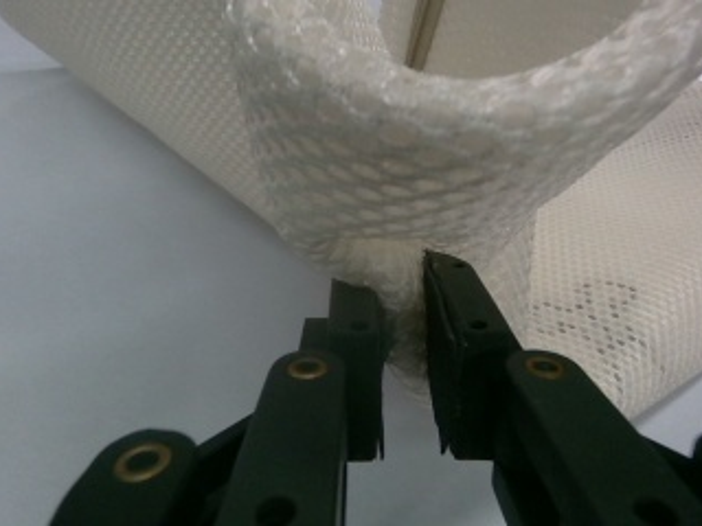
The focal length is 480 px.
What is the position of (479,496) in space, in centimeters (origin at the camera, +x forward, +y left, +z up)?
(15.8, -4.3, -7.8)

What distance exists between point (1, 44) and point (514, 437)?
27.5 cm

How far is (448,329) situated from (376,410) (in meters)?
0.018

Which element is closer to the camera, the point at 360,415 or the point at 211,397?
the point at 360,415

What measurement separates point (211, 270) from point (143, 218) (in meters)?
0.036

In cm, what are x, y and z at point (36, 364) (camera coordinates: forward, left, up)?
(15.1, 10.0, -3.2)

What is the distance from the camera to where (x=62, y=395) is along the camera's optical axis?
0.148m

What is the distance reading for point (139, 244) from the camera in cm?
18.3

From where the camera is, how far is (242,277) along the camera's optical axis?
0.608ft

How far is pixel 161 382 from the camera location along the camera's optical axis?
0.514 ft

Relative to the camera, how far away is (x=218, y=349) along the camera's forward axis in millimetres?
167

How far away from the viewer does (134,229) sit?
186 millimetres

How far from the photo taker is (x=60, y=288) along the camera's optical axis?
16.7 centimetres

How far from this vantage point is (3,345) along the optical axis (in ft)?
0.498

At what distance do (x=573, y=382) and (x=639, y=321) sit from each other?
0.121 metres

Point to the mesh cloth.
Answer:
(415,143)

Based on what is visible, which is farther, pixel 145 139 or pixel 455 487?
pixel 145 139

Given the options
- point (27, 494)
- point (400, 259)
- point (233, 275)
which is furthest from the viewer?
point (233, 275)
